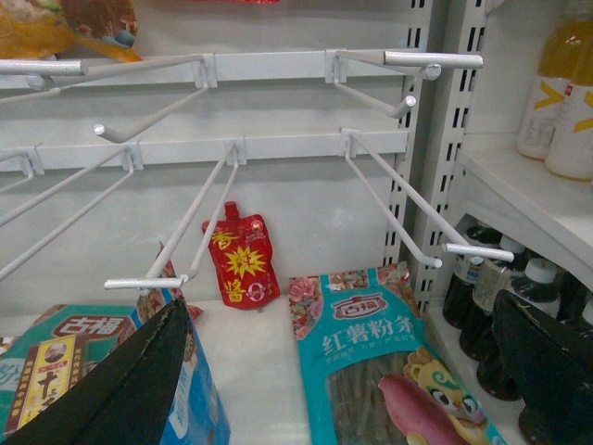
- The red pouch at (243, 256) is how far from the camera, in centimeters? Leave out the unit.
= 56.7
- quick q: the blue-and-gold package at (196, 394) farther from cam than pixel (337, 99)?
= no
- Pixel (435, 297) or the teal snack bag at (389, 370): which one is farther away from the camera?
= pixel (435, 297)
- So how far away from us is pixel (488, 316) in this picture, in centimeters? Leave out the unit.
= 52.3
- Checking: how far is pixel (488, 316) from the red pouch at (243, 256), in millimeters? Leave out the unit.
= 364
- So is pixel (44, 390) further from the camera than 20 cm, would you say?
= yes
